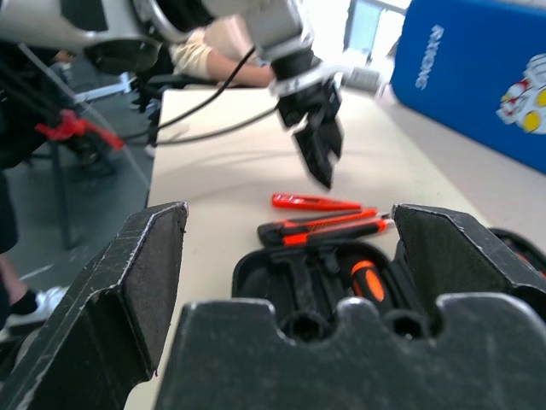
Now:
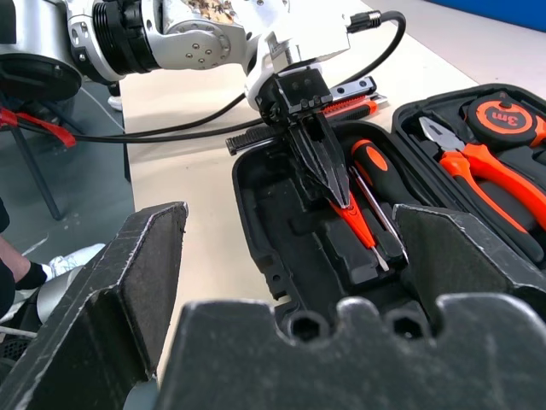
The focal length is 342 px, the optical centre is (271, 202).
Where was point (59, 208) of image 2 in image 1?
[71, 238]
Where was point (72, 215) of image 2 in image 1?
[81, 247]
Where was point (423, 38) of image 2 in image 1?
[443, 163]
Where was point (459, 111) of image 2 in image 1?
hidden
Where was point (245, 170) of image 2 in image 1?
[247, 269]
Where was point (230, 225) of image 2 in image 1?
hidden
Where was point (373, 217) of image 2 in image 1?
hidden
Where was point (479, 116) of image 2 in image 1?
hidden
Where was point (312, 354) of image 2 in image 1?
on the gripper
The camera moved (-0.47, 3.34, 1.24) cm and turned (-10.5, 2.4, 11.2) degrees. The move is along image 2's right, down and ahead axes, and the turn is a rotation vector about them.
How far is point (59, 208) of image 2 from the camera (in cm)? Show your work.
In image 1: (71, 238)
Lens distortion: small
Corrected for the turn = (71, 238) rotated by (10.5, -2.4, -11.2) degrees = (59, 216)
Parallax in y = 216 − 208 = 8 px, too small to triangulate
Estimated depth ≈ 131.5 cm
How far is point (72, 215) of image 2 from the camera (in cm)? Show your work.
In image 1: (81, 247)
Lens distortion: small
Corrected for the turn = (81, 247) rotated by (10.5, -2.4, -11.2) degrees = (72, 222)
Parallax in y = 222 − 215 = 7 px, too small to triangulate
Estimated depth ≈ 128.8 cm
